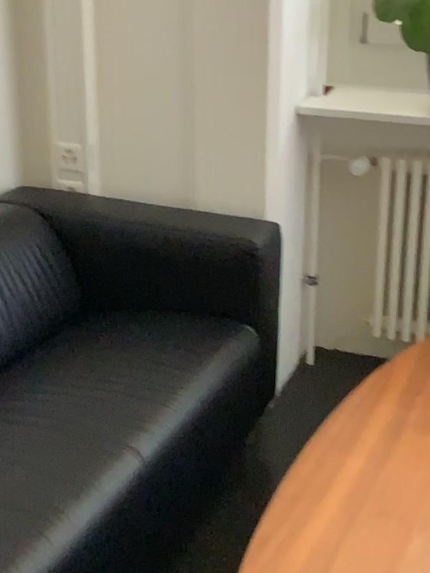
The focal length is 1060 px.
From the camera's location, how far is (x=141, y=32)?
9.79 ft

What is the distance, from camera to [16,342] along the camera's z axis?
9.09ft

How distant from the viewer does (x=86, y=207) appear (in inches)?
116

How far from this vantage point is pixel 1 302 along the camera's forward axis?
107 inches

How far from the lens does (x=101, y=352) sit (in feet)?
8.56

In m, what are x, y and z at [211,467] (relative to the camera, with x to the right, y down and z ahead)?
(-0.01, 0.47, 2.75)

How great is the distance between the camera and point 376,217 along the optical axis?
3355 mm

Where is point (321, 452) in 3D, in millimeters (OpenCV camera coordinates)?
(222, 346, 2234)

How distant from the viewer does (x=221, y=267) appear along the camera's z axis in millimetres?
2833

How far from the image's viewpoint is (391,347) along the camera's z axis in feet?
11.4

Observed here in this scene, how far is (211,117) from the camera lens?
9.77ft
